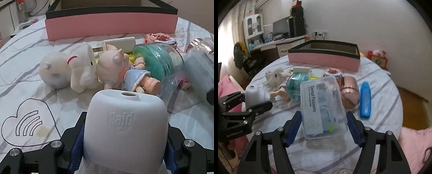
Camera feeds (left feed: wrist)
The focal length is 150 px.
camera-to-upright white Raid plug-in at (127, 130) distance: 3.0 inches.
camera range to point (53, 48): 9.3 inches.
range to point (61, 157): 2.8 inches.
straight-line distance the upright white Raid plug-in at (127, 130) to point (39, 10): 59.1 inches.
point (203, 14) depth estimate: 57.9 inches.
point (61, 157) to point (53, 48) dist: 8.0 inches.
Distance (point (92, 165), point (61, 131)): 1.7 inches.
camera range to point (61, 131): 5.0 inches.
